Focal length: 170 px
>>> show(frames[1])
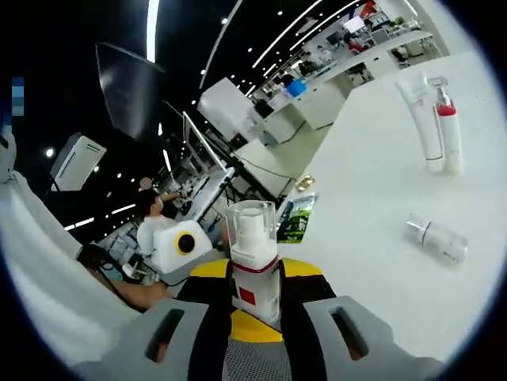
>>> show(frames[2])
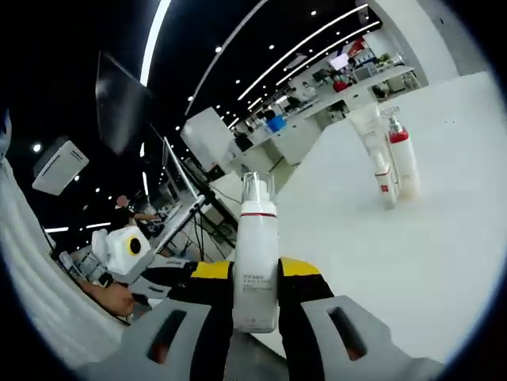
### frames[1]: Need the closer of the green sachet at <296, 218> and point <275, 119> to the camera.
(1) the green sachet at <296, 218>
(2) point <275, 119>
1

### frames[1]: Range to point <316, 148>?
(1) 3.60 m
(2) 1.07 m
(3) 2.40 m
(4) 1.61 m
3

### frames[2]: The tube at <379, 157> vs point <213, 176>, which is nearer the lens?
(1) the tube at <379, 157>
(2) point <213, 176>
1

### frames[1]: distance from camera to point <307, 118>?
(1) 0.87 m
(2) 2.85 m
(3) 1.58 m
2

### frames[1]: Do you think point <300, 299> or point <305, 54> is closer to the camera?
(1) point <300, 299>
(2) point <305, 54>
1

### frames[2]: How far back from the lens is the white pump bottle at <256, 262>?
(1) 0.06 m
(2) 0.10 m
2

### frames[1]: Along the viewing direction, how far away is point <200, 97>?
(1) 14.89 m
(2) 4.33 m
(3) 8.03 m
2

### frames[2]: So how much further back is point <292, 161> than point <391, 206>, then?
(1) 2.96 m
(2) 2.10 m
1

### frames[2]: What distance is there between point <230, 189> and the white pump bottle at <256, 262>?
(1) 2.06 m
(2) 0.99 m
1

